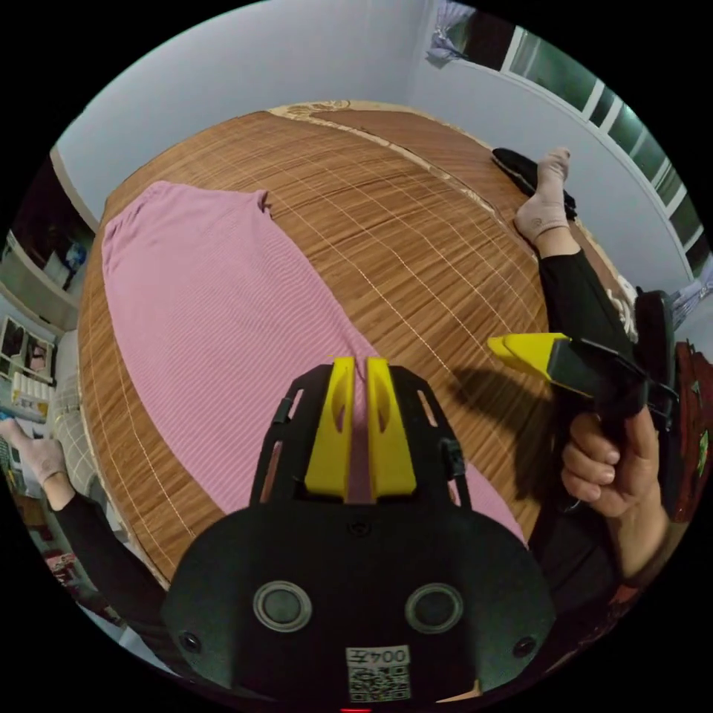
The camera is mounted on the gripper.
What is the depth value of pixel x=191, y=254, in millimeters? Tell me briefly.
Along the camera's viewing axis, pixel x=191, y=254 is 191 mm out.

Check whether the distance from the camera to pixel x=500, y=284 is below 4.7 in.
No

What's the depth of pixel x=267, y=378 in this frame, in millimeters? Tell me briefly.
The distance from the camera to pixel x=267, y=378 is 174 mm.

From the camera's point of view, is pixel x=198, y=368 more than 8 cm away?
Yes

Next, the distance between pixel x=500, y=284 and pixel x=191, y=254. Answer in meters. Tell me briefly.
The distance from pixel x=500, y=284 to pixel x=191, y=254 is 0.426 m.

